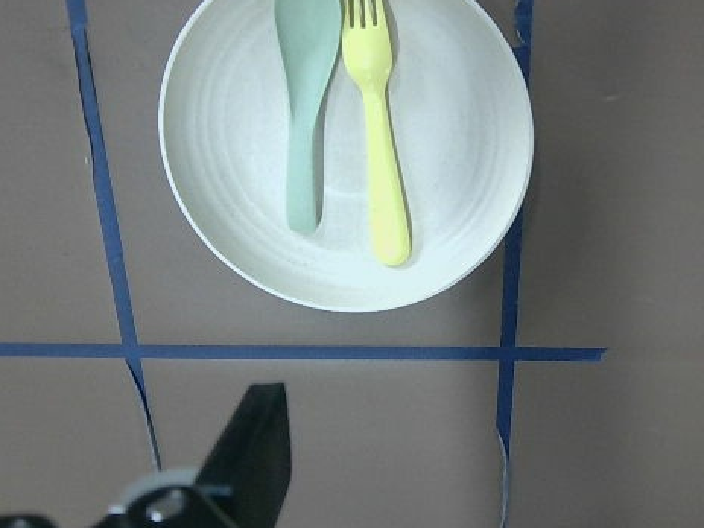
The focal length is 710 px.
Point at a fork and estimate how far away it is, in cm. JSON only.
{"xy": [367, 49], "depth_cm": 36.5}
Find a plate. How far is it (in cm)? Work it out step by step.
Pixel: (458, 92)
Opposite edges: (160, 127), (531, 127)
Apparent size = 531 - 160 = 371 px
Real size ≈ 19.3 cm
Depth = focal length × real size / apparent size = 710 × 19.3 / 371 = 36.9 cm
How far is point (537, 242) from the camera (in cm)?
42.8
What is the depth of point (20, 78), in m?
0.39
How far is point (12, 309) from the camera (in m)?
0.44
